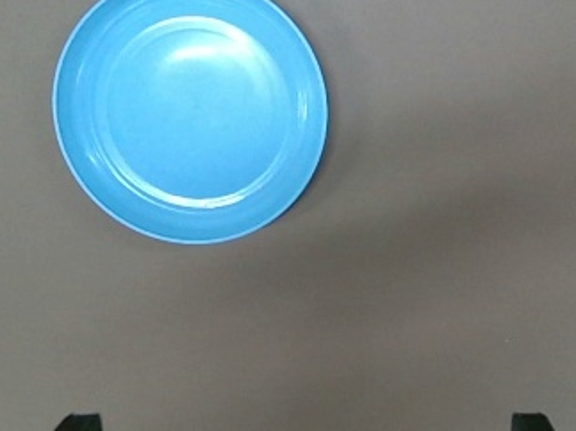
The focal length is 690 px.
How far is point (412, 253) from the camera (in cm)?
54.6
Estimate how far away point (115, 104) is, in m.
0.51
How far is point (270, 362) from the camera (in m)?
0.56
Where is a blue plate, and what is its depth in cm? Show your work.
Position in the image: (191, 98)
Edges: (54, 107), (327, 107)
Size in the image = 327 - 54 = 273 px
True size ≈ 19.8 cm
Distance from the camera = focal length × true size / size in the image = 690 × 19.8 / 273 = 50.0 cm
